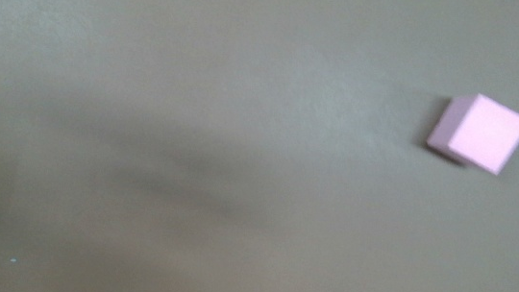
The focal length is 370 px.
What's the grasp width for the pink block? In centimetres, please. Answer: roughly 8.3 cm
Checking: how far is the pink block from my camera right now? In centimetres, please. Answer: roughly 38.7 cm
